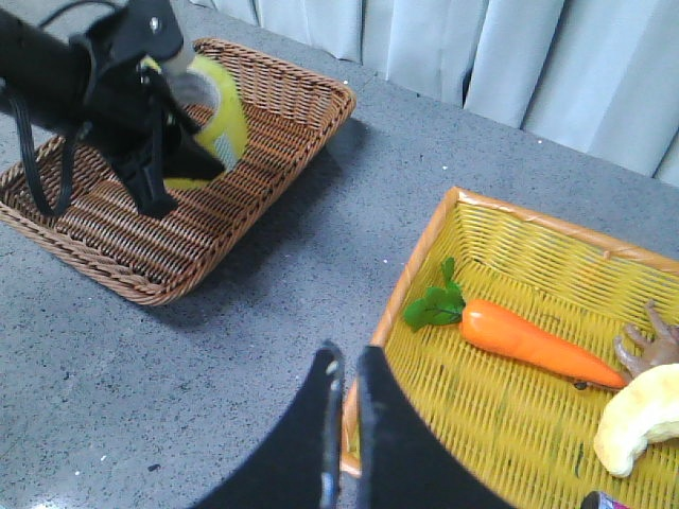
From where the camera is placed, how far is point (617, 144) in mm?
605

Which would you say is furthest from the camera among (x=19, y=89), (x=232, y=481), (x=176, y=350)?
(x=176, y=350)

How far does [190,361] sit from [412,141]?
0.36 m

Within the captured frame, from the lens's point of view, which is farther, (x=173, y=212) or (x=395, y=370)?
(x=173, y=212)

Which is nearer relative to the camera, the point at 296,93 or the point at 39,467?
the point at 39,467

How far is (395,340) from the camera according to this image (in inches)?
16.55

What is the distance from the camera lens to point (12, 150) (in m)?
0.61

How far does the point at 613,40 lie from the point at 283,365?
460 millimetres

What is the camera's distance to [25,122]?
30.0cm

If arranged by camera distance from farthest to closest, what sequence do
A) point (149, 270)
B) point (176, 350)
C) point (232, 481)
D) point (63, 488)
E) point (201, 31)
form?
1. point (201, 31)
2. point (149, 270)
3. point (176, 350)
4. point (63, 488)
5. point (232, 481)

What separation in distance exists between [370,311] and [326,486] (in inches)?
16.98

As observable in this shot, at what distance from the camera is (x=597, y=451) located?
402 millimetres

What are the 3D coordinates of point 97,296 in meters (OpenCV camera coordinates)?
(-0.235, 0.051, 0.499)

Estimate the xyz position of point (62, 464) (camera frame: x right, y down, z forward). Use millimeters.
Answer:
(-219, 173, 408)

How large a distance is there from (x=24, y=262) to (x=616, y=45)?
63.6cm

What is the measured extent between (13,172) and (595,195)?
23.93 inches

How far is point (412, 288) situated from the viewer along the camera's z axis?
0.44 metres

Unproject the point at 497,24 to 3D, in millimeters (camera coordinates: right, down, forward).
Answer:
(166, -237, 568)

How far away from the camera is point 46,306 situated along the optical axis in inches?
19.39

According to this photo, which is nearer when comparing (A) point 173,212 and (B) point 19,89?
(B) point 19,89

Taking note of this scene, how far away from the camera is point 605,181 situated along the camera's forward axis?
603mm

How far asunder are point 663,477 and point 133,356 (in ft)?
1.46

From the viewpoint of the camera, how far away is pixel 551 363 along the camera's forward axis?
43.1cm
